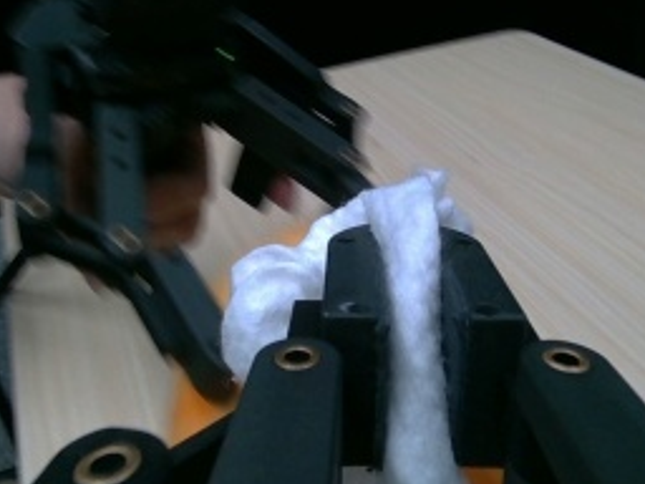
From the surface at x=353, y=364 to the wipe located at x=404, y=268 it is 0.9in.
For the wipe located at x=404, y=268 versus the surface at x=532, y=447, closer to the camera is the surface at x=532, y=447.
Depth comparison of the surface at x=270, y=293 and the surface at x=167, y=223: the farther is the surface at x=167, y=223.
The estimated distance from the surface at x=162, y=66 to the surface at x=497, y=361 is 5.2in.
